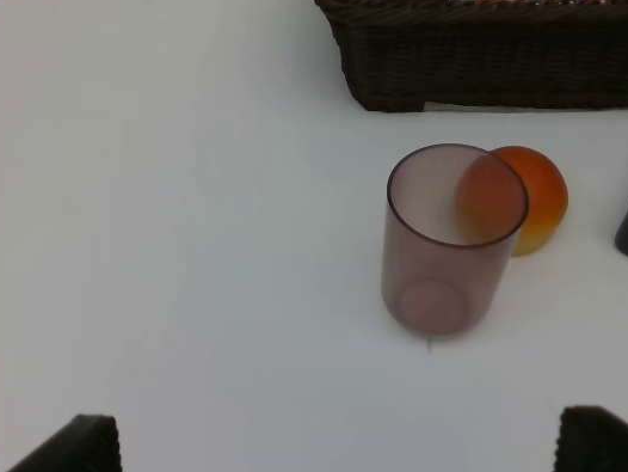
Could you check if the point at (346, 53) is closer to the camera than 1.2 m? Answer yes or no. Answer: yes
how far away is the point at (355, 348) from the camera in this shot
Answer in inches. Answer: ~16.7 in
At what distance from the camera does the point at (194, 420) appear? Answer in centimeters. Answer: ~39.9 cm
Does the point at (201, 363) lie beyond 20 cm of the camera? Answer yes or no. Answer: yes
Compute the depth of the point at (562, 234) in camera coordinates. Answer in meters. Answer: ~0.472 m
